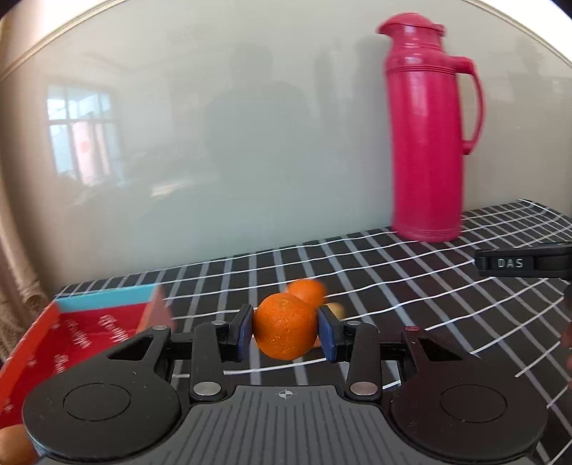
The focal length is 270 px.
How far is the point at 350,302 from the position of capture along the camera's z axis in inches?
11.55

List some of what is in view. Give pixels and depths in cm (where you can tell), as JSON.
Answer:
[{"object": "brownish fruit", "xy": [14, 444]}, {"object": "red box", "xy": [77, 334], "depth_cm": 26.5}, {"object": "small yellowish fruit", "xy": [336, 309]}, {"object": "orange tangerine", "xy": [284, 327], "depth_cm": 12.0}, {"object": "tall pink thermos jug", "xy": [429, 136], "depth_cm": 33.8}]

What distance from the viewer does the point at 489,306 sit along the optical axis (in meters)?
0.234

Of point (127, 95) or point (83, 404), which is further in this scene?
point (127, 95)

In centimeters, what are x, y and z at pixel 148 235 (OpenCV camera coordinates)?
(-25.5, -2.1, 45.2)

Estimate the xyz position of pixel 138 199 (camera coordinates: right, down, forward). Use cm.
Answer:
(-26.6, -8.6, 42.5)

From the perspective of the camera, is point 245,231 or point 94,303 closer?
point 94,303

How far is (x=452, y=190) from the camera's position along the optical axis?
36.4cm

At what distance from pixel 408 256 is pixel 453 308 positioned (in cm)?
12.8

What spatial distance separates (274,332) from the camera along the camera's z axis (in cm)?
12.1

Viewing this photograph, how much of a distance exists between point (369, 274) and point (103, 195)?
0.477 meters

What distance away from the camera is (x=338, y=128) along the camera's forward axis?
1.395ft

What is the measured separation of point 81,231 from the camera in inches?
16.76

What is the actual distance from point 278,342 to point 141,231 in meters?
0.427

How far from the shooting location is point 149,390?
0.055 meters

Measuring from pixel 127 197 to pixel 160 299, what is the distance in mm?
270

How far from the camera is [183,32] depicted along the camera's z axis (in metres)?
0.322

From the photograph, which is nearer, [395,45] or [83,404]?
[83,404]
